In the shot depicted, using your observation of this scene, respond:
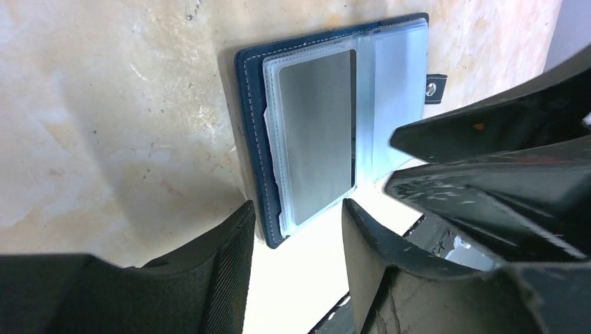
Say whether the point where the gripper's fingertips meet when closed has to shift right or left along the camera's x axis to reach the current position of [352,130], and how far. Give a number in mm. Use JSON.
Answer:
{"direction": "right", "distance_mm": 31}

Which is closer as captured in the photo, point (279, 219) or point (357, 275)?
point (357, 275)

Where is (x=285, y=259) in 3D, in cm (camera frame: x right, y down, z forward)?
(-0.9, 5.7, 18.8)

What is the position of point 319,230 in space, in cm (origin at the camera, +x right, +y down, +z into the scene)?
(1.3, 4.3, 20.3)

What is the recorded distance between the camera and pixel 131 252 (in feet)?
0.390

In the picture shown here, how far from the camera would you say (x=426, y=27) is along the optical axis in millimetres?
204

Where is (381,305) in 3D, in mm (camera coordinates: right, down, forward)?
(19, 32, 69)

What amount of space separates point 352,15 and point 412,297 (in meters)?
0.154

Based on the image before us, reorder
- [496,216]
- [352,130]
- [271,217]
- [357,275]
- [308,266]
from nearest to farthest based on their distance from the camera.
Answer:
[357,275] → [496,216] → [271,217] → [352,130] → [308,266]

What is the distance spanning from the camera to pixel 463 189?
0.128 m

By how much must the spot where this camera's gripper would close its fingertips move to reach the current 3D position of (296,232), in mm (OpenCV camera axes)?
(-2, 18, 20)

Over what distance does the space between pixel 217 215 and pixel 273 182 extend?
31 mm

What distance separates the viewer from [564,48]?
1.689 feet

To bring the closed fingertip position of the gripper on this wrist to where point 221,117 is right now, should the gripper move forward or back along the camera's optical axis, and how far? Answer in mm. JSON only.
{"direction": "back", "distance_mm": 21}

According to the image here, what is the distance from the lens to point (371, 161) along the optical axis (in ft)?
0.678

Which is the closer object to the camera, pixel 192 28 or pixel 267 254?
pixel 192 28

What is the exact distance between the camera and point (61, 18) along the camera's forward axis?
8.5 cm

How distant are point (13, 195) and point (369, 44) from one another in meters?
0.166

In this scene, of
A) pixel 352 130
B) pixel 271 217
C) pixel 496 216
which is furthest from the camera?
pixel 352 130

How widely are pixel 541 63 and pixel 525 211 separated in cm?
50.6

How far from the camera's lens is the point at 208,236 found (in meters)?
0.097

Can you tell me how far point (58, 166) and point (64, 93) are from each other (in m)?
0.023

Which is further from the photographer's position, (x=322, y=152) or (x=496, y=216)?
(x=322, y=152)

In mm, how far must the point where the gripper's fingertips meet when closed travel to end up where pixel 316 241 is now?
64

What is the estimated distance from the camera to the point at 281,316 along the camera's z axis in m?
0.203

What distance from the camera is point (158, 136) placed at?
0.113 metres

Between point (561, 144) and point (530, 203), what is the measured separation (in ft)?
0.085
